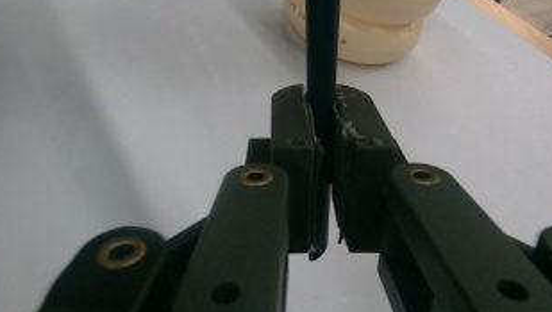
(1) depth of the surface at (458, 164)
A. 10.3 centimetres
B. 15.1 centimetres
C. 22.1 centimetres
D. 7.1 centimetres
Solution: C
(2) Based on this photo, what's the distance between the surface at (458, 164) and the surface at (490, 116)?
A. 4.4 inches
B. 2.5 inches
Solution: B
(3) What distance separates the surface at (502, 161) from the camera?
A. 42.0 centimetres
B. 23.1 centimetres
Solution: B
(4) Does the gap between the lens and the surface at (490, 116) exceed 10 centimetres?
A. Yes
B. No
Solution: A
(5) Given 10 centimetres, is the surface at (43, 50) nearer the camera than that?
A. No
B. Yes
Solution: A
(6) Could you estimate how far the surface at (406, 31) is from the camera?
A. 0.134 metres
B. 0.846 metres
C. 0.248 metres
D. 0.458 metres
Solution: C
